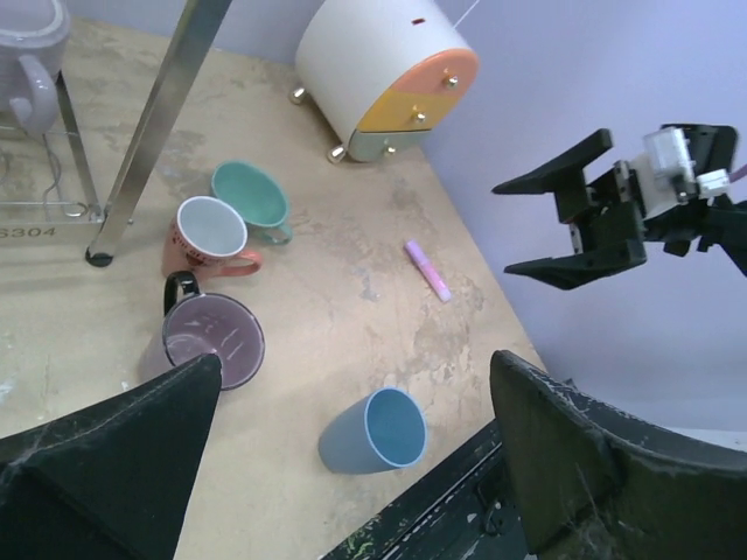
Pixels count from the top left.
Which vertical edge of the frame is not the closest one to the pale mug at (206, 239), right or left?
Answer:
Right.
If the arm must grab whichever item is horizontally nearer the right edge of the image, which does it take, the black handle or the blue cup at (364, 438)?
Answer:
The blue cup.
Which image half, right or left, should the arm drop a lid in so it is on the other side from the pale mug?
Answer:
Right.
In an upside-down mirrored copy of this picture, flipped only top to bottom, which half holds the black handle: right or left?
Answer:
Left.
